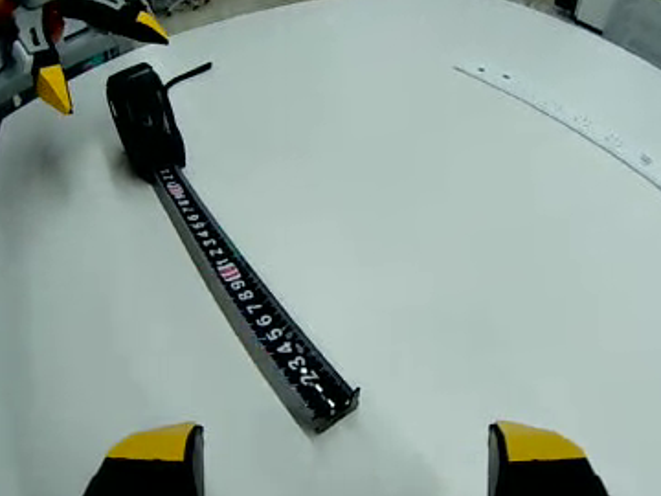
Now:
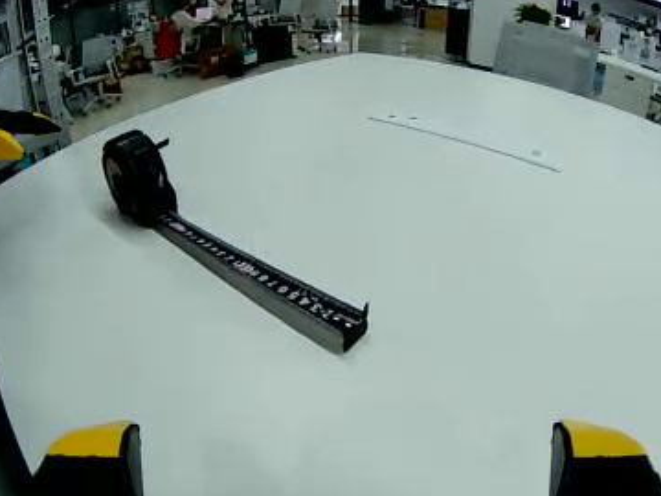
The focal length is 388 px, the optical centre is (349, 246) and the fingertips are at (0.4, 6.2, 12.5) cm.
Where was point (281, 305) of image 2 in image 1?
[249, 331]
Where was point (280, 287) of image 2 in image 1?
[254, 306]
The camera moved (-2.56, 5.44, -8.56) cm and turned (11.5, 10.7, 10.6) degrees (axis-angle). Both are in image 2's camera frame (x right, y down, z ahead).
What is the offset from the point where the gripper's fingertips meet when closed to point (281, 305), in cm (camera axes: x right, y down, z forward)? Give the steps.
Match in image 1: (249, 331)
Lens distortion: small
Without the rotation = (249, 331) rotated by (-11.5, -10.7, -10.6) degrees = (184, 454)
Shift in y = 454 - 305 = 149 px
Pixels from centre = 454 - 246 = 208 px
Depth = (focal length · move down - pixels from centre · move ahead) / shift = (388 · 5.44 - 208 · (-8.56)) / 149 = (2110.72 - (-1780.48)) / 149 = 3891.2 / 149 = 26.1 cm
Right of the camera = (x - centre x) · depth / focal length = (281 - 349) · 26.1 / 388 = -4.6 cm
Down from the camera = (y - centre y) · depth / focal length = (305 - 246) · 26.1 / 388 = 4.0 cm
Offset = (right, down, depth) - fingertips = (-4.6, 4.0, 26.1) - (0.4, 6.2, 12.5) = (-5.0, -2.2, 13.6) cm
Between the fingers? no
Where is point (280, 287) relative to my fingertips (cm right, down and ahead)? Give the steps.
Match in image 1: (254, 306)
Lens distortion: small
Without the rotation = (254, 306) rotated by (-11.5, -10.7, -10.6) degrees = (187, 423)
Shift in y = 423 - 287 = 136 px
Pixels from centre = 423 - 246 = 177 px
Depth = (focal length · move down - pixels from centre · move ahead) / shift = (388 · 5.44 - 177 · (-8.56)) / 136 = (2110.72 - (-1515.12)) / 136 = 3625.84 / 136 = 26.7 cm
Right of the camera = (x - centre x) · depth / focal length = (280 - 349) · 26.7 / 388 = -4.7 cm
Down from the camera = (y - centre y) · depth / focal length = (287 - 246) · 26.7 / 388 = 2.8 cm
Offset = (right, down, depth) - fingertips = (-4.7, 2.8, 26.7) - (0.4, 6.2, 12.5) = (-5.1, -3.4, 14.2) cm
Between the fingers? no
